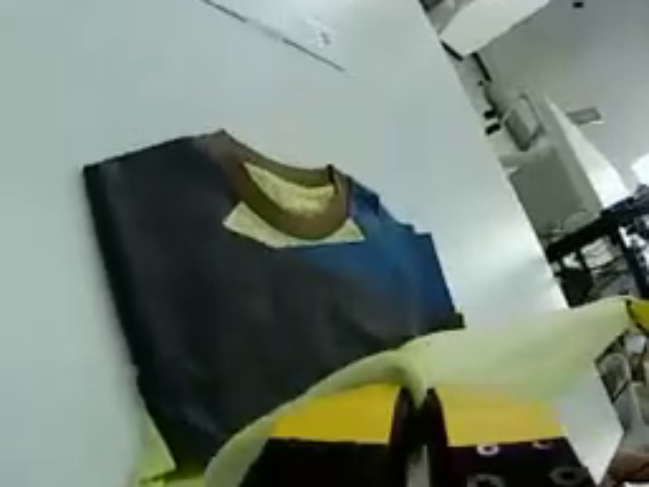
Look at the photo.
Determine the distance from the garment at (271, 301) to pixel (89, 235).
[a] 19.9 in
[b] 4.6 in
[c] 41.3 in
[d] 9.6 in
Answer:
[b]
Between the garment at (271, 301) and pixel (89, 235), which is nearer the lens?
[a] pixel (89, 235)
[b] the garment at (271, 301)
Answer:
[a]
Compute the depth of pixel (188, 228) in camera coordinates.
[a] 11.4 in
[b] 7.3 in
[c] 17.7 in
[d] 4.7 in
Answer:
[a]
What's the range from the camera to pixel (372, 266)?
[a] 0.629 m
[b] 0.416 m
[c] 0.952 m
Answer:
[b]
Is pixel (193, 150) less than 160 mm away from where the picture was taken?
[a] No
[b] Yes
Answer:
[a]
